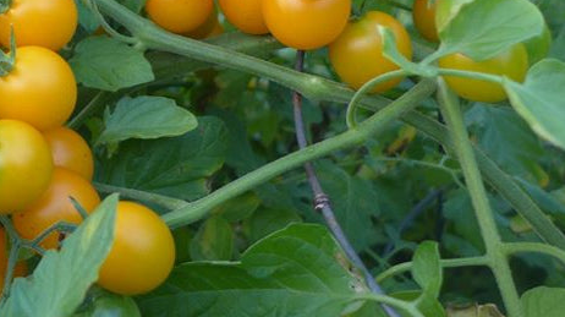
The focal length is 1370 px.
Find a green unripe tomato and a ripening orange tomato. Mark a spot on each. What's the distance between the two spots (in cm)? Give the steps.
Green unripe tomato: pixel (108, 316), depth ≈ 37.9 cm
Ripening orange tomato: pixel (137, 251), depth ≈ 38.0 cm
Difference across the image ≈ 1.9 cm
Depth difference = 38.0 - 37.9 = 0.1 cm
Distance = √(difference across the image² + depth difference²) = √(1.9² + 0.1²) = 1.9 cm
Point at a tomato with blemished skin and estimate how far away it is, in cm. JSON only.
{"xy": [6, 168], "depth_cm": 37.7}
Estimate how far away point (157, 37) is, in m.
0.44
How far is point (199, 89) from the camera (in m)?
0.55
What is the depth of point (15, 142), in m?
0.38
